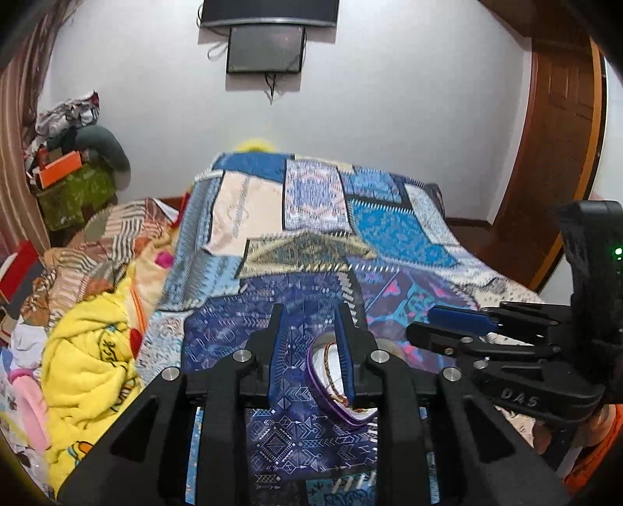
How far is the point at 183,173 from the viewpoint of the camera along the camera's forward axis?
1294mm

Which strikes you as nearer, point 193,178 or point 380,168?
point 193,178

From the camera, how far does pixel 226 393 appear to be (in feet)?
0.203

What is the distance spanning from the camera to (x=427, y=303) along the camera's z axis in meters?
0.306

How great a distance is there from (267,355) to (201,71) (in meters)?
1.484

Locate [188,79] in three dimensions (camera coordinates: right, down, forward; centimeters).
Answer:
(-70.0, -97.1, 95.7)

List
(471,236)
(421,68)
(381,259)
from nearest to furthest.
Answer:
(381,259) < (421,68) < (471,236)

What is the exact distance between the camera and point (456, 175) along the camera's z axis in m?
1.580

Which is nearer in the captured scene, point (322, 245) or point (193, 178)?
point (322, 245)

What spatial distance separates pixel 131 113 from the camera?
0.964 m

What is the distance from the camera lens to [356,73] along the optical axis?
1.090 m

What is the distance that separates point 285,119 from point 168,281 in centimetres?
118.8

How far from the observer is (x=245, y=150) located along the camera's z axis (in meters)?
1.293

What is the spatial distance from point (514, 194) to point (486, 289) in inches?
75.07

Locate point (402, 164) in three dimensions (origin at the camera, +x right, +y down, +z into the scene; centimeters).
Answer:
(61.4, -59.2, 148.6)

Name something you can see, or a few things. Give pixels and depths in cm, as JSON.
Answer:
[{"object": "purple-rimmed dish", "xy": [331, 385], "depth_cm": 19.4}, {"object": "bed", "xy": [393, 230], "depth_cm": 61.5}]

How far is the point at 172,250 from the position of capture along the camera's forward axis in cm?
48.7

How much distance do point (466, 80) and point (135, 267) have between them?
2.050 m
